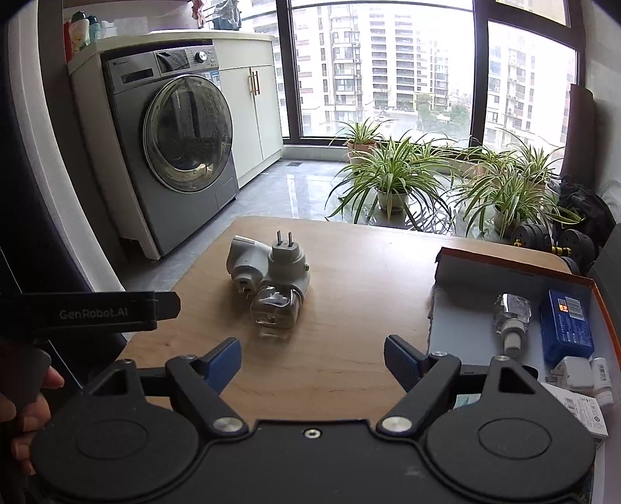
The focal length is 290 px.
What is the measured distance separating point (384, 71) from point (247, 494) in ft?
6.156

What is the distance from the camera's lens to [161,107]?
2.601 feet

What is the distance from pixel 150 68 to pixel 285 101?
1154 mm

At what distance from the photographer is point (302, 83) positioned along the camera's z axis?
160.4 centimetres

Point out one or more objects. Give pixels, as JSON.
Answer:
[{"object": "window", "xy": [380, 70]}]

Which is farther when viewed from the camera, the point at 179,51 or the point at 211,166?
the point at 211,166

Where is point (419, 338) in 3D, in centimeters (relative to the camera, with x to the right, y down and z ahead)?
(10.7, 6.7, 27.2)

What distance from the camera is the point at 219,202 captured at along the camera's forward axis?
1276 mm

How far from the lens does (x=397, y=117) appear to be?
154.9 centimetres

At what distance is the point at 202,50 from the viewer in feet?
2.869

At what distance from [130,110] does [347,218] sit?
925mm

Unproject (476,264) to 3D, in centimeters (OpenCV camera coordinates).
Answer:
(18.8, -0.8, 29.5)

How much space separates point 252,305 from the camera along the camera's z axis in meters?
0.284

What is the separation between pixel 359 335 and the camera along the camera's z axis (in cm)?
28.4

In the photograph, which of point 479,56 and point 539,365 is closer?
point 539,365

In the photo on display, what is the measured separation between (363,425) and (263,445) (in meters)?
0.022

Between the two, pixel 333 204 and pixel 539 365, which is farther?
pixel 333 204

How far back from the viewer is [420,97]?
1413 millimetres
